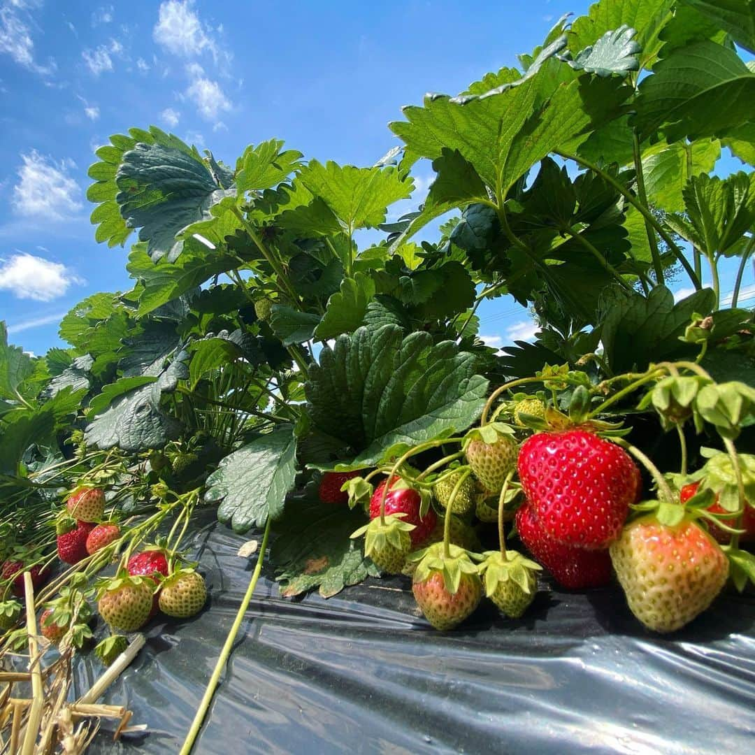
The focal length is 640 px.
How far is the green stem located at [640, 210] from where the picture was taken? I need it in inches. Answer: Approximately 11.9 inches
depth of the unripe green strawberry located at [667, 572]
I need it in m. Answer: Approximately 0.172 meters
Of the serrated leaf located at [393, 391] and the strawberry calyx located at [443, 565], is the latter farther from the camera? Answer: No
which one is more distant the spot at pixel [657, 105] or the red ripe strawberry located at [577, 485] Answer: The spot at pixel [657, 105]
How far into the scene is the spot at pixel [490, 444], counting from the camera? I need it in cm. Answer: Approximately 21.3 centimeters
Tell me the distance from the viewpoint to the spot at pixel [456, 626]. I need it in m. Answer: Approximately 0.225 meters
